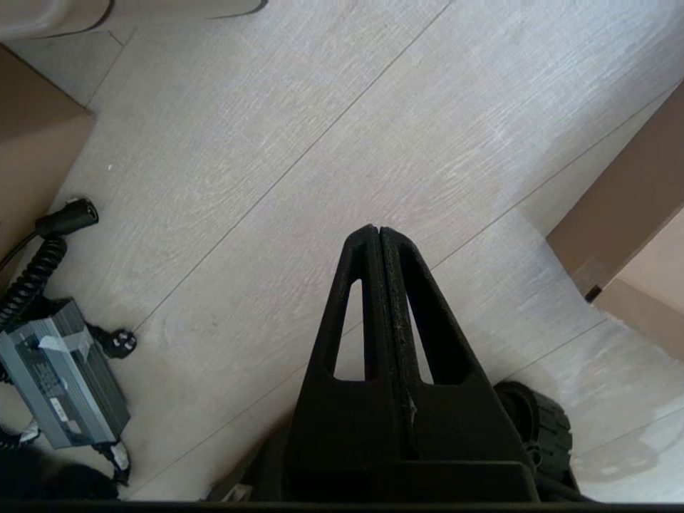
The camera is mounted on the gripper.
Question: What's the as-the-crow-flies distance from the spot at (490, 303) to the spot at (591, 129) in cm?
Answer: Approx. 22.7 centimetres

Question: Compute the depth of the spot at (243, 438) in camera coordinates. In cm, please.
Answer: Approx. 74.2 centimetres

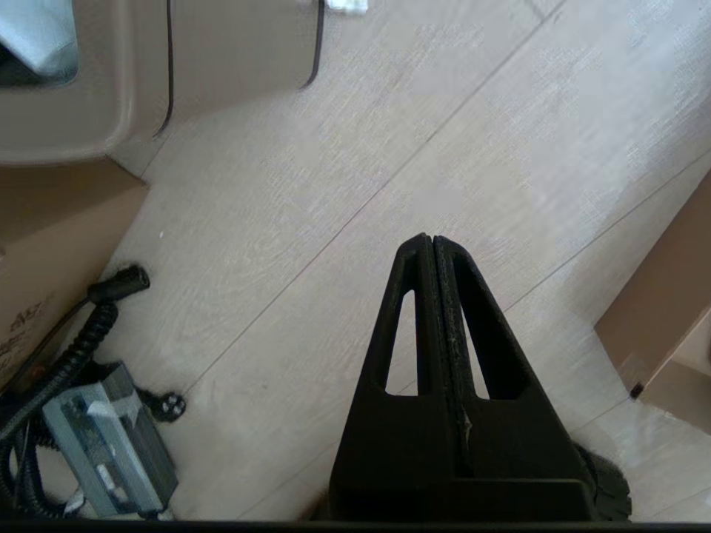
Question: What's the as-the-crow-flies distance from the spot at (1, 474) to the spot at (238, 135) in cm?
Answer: Approx. 60.0 centimetres

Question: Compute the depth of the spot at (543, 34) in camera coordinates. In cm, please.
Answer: Approx. 43.6 centimetres

